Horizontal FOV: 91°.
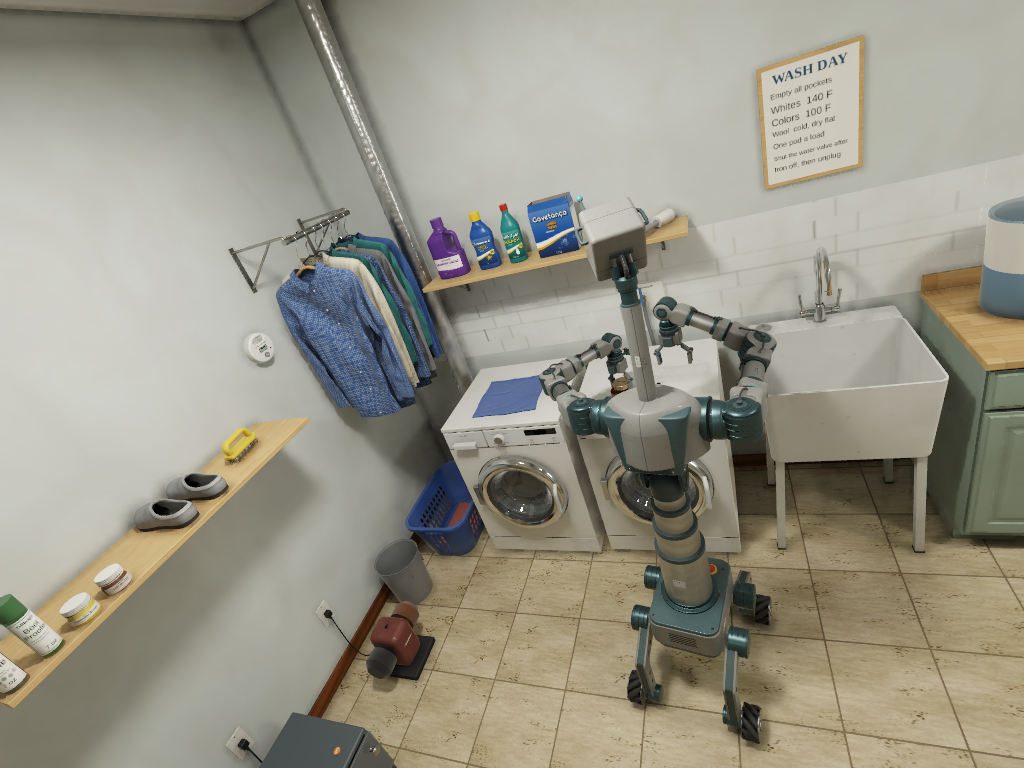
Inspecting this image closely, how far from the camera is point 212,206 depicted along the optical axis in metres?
2.043

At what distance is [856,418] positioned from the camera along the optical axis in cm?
179.3

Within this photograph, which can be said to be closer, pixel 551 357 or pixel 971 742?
pixel 971 742

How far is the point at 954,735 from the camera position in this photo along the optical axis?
154.0cm

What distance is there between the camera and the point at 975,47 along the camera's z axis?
1630mm

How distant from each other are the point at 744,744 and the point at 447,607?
55.74 inches

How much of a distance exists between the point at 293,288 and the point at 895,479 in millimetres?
2904

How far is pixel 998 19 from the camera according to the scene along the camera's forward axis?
1.582 metres

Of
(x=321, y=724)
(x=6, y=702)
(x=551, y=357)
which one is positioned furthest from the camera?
(x=551, y=357)

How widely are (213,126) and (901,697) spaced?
333.1 centimetres

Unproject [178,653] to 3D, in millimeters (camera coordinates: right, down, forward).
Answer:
(-1162, 939, 1743)

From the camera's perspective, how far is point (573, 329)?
2618 millimetres

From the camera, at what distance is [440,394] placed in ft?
10.311

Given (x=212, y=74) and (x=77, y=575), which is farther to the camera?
(x=212, y=74)

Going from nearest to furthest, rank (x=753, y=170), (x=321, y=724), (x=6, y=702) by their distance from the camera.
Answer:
(x=6, y=702)
(x=321, y=724)
(x=753, y=170)

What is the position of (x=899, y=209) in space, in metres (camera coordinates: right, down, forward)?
(1.491, -0.671, 1.924)

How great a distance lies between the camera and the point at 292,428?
6.378ft

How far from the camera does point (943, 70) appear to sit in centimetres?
168.1

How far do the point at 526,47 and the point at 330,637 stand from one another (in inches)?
107.19

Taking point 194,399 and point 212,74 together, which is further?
point 212,74

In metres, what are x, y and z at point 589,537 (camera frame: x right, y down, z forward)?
(0.387, 0.767, 2.500)

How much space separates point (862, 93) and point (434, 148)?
5.555ft

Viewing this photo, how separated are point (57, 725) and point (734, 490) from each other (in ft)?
8.481
